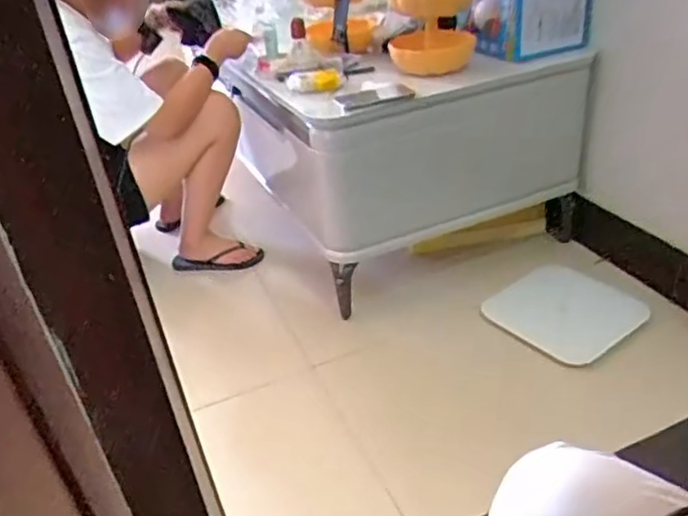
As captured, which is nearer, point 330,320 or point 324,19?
point 330,320

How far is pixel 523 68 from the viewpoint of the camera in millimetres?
1320

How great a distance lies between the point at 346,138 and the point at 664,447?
2.766 ft

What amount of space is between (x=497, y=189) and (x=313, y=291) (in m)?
0.562

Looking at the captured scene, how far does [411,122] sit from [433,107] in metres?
0.054

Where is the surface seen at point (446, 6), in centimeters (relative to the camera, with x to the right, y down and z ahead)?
(22.4, -55.1, 136.1)

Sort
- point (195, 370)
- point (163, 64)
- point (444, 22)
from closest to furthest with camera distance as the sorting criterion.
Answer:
point (195, 370) → point (444, 22) → point (163, 64)

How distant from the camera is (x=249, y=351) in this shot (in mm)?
1335

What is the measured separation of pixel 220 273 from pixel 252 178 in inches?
14.46

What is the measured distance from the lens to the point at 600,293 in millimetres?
1422

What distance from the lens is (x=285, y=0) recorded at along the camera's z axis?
210.9 cm

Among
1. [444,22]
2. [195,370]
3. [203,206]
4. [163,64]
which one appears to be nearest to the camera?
[195,370]

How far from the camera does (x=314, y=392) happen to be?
4.495 feet

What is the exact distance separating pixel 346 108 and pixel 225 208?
106.9cm

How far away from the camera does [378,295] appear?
152.7cm

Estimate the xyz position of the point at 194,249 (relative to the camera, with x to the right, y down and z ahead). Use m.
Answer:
(-0.420, -0.024, 1.746)

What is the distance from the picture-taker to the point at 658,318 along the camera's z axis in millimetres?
1367

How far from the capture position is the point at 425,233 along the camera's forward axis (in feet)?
4.810

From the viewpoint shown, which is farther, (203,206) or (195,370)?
(203,206)

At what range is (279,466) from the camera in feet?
4.436

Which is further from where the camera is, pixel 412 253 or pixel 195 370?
pixel 412 253

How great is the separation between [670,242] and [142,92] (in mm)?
1425

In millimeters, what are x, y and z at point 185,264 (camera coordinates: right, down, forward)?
(-442, 17, 1740)
